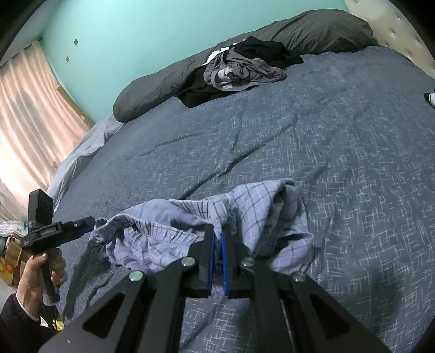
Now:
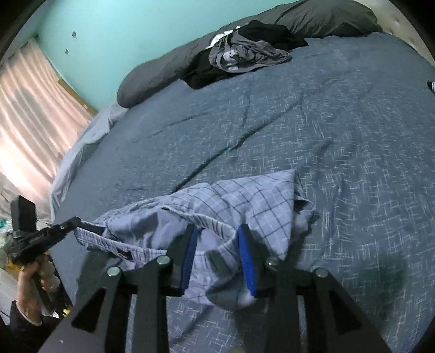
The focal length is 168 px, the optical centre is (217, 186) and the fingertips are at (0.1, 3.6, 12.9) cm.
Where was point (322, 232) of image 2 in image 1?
[311, 266]
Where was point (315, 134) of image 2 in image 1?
[308, 159]
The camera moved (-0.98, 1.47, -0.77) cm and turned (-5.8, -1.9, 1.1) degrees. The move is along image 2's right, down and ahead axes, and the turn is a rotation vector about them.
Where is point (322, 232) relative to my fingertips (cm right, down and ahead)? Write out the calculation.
Same point in image 1: (311, 266)
Lens distortion: too large to triangulate
Depth by eye ≈ 12.7 cm
Right of the camera ≈ 9.6 cm
Down from the camera ≈ 4.1 cm
Offset = (right, down, depth) − fingertips = (9.6, 4.1, 12.7) − (0.1, 3.6, 12.9) = (9.5, 0.5, -0.2) cm
If I closed now, would that point be between the fingertips? no
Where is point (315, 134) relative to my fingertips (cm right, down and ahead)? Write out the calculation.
Same point in image 1: (308, 159)
Lens distortion: too large to triangulate
Depth by eye ≈ 19.0 cm
Right of the camera ≈ 13.4 cm
Down from the camera ≈ -7.1 cm
Offset = (right, down, depth) − fingertips = (13.4, -7.1, 19.0) − (0.1, 3.6, 12.9) = (13.3, -10.7, 6.1) cm
If I closed now, would that point be between the fingertips? no
